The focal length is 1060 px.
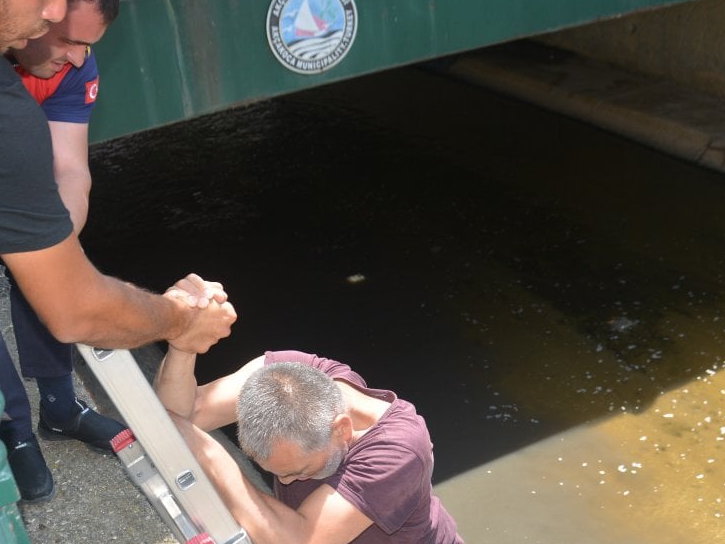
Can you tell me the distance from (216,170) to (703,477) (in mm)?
5432

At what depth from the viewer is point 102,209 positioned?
858cm

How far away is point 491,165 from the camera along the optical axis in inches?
343

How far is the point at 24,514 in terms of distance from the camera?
3.36 metres

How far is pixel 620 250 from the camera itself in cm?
716

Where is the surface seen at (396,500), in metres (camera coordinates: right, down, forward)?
(0.08, 0.56, 2.62)

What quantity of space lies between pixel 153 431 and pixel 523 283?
5.13m

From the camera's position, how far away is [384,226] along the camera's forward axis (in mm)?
7836

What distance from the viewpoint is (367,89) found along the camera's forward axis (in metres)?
11.0

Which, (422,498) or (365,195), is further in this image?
(365,195)

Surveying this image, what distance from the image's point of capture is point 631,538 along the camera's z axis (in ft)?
15.5

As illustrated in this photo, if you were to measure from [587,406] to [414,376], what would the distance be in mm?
992

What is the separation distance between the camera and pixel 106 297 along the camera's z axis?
1.92 metres

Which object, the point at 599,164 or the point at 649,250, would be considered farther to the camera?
the point at 599,164

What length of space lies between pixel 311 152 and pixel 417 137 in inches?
37.9

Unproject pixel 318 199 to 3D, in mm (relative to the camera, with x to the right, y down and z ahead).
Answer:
(-349, -576, 8420)

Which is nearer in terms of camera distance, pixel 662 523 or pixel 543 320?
pixel 662 523

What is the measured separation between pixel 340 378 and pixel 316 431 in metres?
0.44

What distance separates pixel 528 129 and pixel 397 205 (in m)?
1.87

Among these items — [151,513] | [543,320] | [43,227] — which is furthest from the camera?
[543,320]

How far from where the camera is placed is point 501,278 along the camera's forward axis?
6953mm

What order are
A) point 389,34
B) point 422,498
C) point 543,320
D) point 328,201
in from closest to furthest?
point 422,498 < point 389,34 < point 543,320 < point 328,201

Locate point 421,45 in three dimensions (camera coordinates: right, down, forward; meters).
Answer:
(0.27, -1.05, 4.89)
